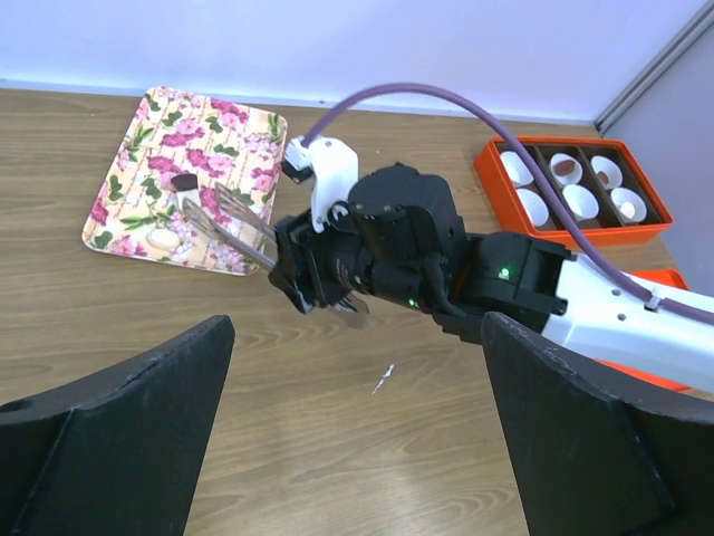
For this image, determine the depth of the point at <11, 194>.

Maybe 0.524 metres.

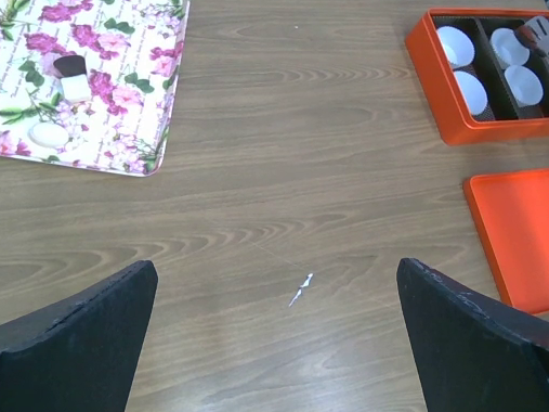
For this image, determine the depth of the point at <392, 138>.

Maybe 0.591 metres.

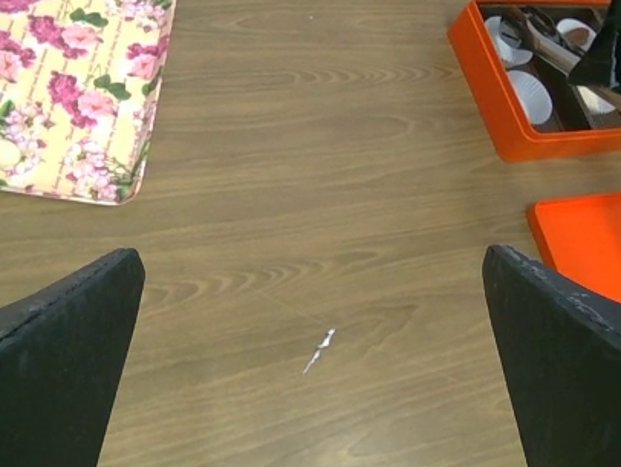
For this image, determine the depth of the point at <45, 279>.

Maybe 0.484 metres.

